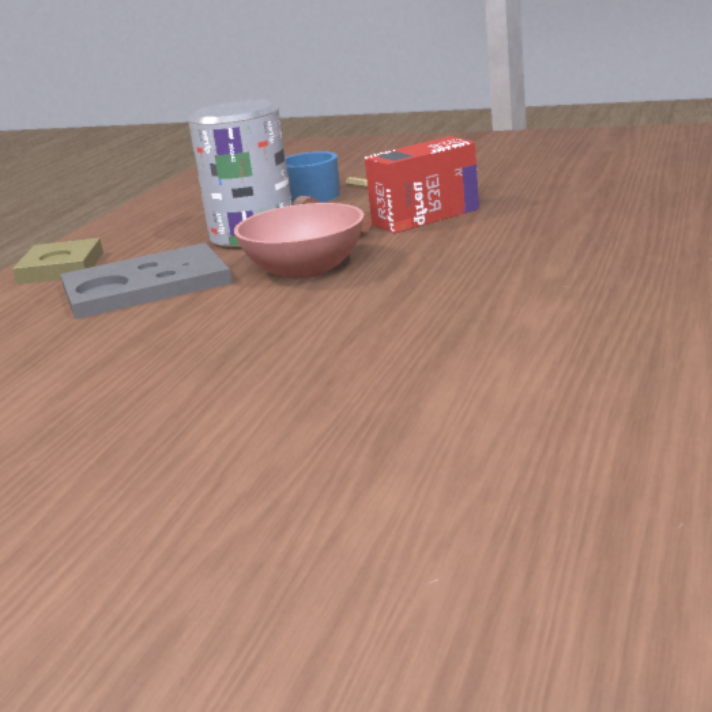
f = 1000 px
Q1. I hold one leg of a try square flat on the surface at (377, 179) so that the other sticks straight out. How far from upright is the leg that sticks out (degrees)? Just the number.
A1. 90

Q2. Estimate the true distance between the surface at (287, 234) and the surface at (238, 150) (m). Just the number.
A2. 0.077

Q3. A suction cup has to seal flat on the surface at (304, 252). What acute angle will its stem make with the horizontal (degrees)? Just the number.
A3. 20

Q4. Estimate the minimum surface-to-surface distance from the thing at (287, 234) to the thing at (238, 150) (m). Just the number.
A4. 0.024

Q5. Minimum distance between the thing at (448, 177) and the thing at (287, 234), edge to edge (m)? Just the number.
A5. 0.046

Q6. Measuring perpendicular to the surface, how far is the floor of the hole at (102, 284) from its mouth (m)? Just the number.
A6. 0.007

